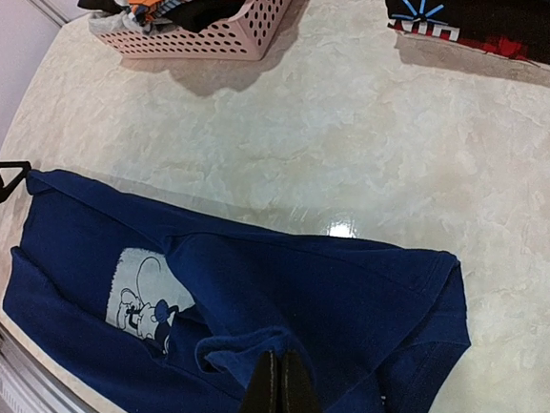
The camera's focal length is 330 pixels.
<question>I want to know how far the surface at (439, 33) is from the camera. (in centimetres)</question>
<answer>26.4</answer>
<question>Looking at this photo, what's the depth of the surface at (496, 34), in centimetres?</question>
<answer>22.9</answer>
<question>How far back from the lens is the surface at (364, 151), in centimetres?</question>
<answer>29.6</answer>
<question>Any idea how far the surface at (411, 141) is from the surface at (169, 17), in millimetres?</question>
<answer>267</answer>
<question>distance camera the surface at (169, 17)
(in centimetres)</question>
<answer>27.6</answer>
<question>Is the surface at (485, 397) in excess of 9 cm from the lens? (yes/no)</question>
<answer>Yes.</answer>
